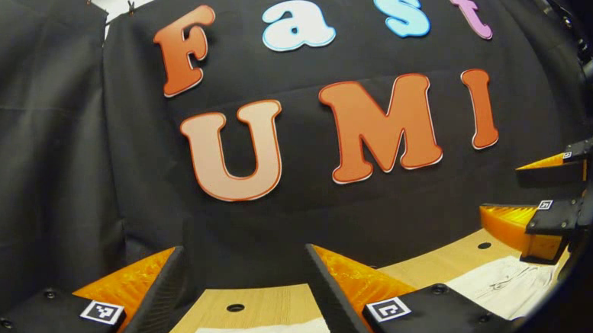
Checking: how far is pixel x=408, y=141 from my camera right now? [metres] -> 0.650 metres.
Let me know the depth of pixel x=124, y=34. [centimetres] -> 64.6 centimetres.
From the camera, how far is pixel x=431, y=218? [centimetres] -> 67.0 centimetres.
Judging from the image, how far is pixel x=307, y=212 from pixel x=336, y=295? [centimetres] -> 62.8 centimetres.
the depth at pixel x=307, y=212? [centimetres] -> 70.8 centimetres.
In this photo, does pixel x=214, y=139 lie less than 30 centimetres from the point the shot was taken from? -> No.
